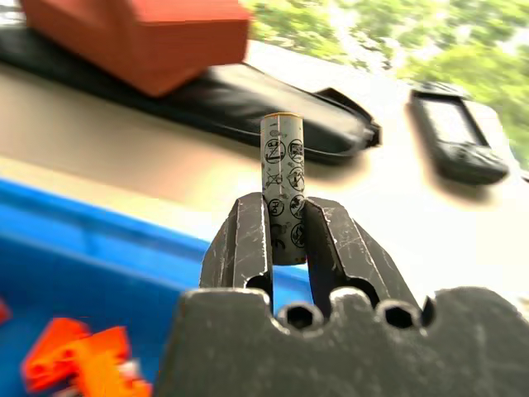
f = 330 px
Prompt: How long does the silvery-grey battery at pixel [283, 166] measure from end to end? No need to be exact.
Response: 2 inches

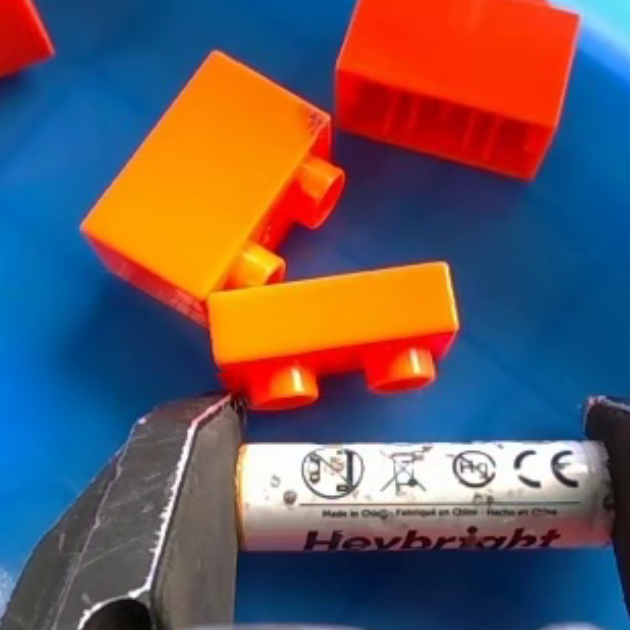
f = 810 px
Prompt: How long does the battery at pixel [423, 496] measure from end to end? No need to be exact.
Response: 2 inches

